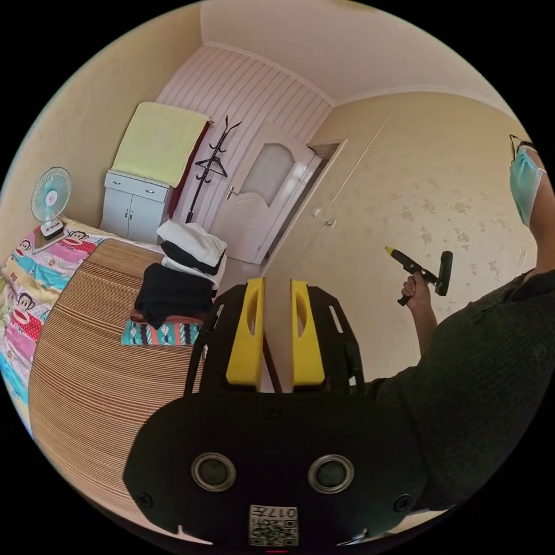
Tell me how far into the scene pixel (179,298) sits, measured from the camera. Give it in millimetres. Roughly 583 millimetres.
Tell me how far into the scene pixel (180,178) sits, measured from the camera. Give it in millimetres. Roughly 1280 millimetres.
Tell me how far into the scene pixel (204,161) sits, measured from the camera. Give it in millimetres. Roughly 1390 millimetres.
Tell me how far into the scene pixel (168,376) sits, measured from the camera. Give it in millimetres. Roughly 481 millimetres.
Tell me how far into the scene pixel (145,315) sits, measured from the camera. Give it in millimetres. Roughly 488 millimetres.
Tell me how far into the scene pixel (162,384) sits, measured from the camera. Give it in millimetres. Roughly 442 millimetres.
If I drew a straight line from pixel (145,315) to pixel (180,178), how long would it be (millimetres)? Roughly 1533 millimetres.
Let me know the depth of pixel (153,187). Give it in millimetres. Roughly 1144 millimetres.
